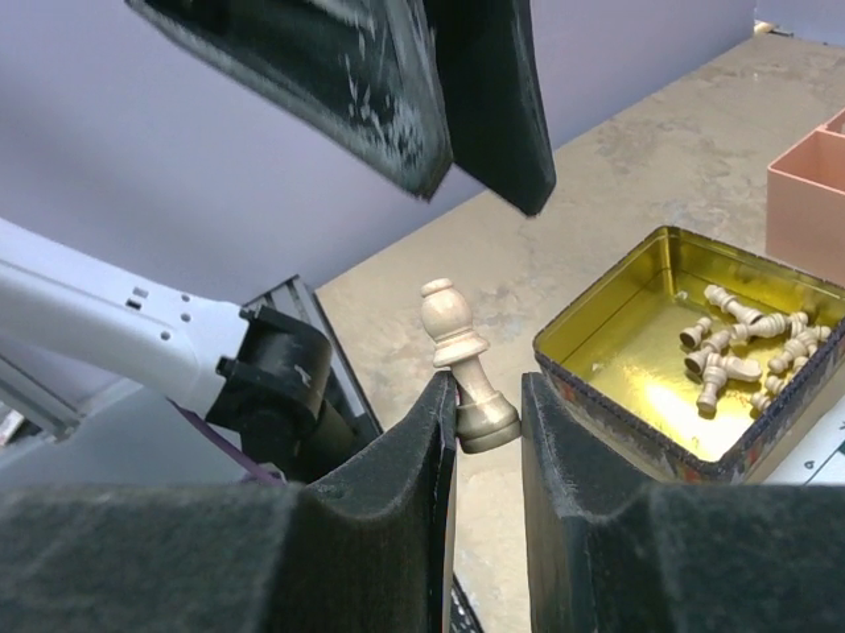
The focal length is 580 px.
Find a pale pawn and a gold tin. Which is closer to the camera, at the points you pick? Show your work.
Pale pawn: at (487, 427), depth: about 13.2 cm
Gold tin: at (608, 350), depth: about 48.1 cm
Comparison: 13.2 < 48.1
Answer: pale pawn
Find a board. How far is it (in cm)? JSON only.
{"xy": [833, 460], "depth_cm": 36.6}
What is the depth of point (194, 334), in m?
0.362
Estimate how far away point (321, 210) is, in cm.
66.5
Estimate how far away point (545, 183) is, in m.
0.156
